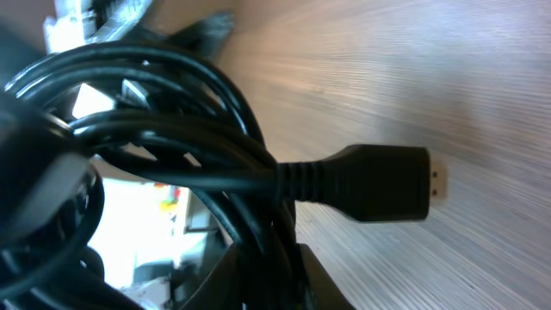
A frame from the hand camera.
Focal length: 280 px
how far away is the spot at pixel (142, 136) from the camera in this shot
around 3.1 inches
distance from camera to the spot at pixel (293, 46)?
around 18.3 inches
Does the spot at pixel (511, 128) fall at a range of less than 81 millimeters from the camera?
nope
